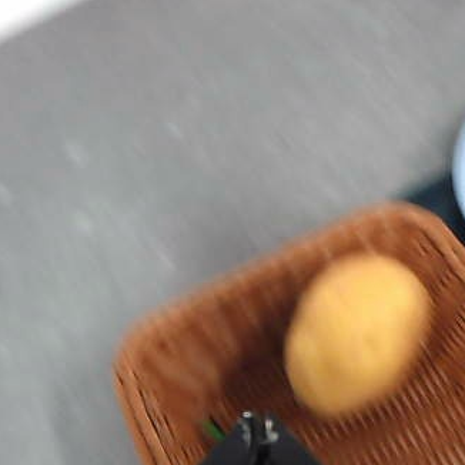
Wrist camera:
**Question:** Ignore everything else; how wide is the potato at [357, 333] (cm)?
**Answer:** I'd put it at 6.7cm.

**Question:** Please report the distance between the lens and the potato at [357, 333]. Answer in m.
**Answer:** Somewhere near 0.324m.

